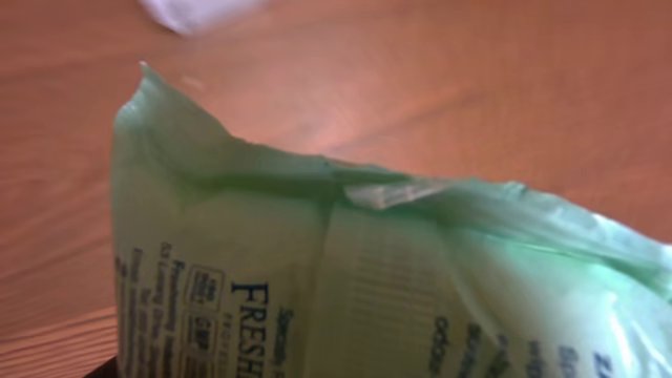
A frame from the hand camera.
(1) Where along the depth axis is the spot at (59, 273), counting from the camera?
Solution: About 284 millimeters.
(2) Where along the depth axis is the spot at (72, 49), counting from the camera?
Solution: About 281 millimeters.
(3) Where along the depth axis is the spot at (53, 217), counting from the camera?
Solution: About 282 millimeters.
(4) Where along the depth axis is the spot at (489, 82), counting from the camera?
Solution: About 339 millimeters.
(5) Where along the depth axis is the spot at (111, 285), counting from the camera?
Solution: About 291 millimeters.
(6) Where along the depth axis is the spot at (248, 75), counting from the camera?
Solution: About 303 millimeters.
